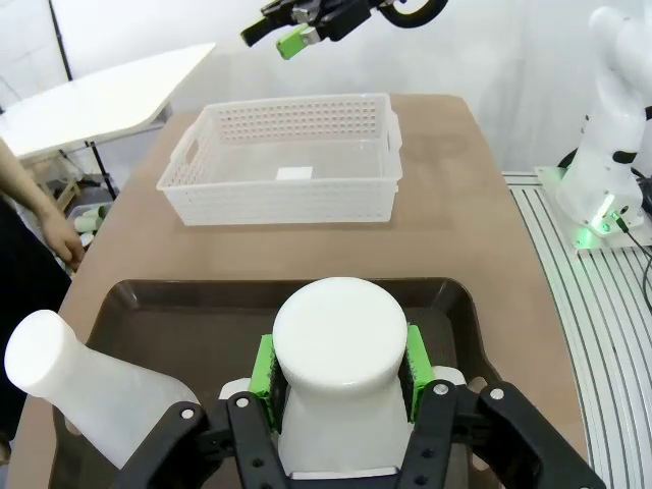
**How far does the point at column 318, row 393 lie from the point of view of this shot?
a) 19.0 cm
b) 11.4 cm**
b

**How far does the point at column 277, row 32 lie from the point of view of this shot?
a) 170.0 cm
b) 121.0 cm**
b

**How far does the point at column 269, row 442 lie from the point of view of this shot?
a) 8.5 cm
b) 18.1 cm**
a

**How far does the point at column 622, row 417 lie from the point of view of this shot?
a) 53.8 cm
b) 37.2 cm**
b

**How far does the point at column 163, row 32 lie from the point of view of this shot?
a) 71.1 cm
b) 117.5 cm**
b

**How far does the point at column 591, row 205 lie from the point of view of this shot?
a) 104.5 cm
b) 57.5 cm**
b

